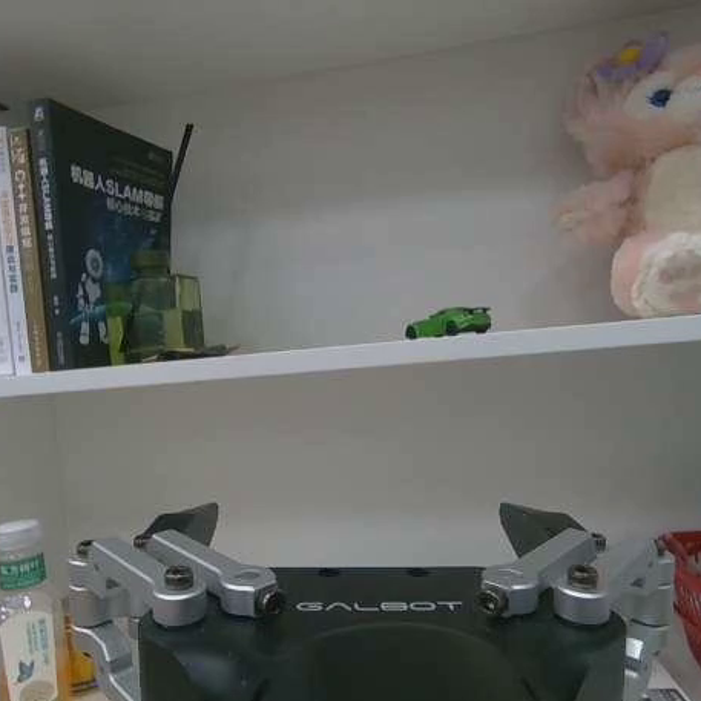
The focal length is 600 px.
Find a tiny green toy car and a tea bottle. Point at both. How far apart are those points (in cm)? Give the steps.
Tiny green toy car: pixel (448, 322), depth ≈ 50.1 cm
Tea bottle: pixel (28, 629), depth ≈ 55.0 cm
Difference across the image ≈ 46.7 cm
Depth difference = 55.0 - 50.1 = 4.9 cm
Total distance = √(difference across the image² + depth difference²) = √(46.7² + 4.9²) = 47.0 cm
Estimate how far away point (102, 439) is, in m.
0.78
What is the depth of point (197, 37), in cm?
60.3
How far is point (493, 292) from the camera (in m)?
0.67
